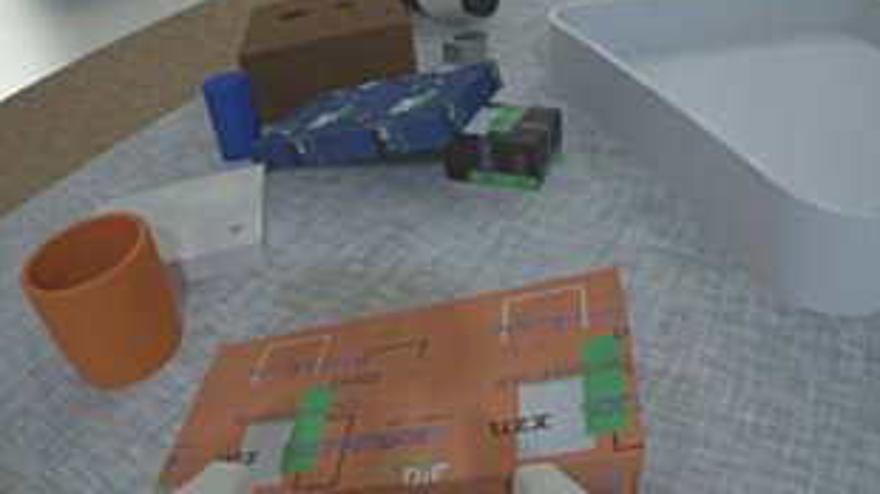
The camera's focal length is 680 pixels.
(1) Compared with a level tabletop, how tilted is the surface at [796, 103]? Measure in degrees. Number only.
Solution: 0
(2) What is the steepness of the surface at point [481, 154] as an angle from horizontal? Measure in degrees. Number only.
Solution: 89
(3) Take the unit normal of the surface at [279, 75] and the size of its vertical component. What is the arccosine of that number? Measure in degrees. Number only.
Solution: 90
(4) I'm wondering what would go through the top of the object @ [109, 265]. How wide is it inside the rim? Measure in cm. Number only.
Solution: 5.0
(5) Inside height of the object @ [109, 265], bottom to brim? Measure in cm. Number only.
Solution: 4.7
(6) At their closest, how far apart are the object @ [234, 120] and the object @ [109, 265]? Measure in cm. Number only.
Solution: 13.8
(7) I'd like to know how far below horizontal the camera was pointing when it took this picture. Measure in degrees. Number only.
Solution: 34
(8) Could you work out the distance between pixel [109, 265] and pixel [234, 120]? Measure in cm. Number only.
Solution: 14.5
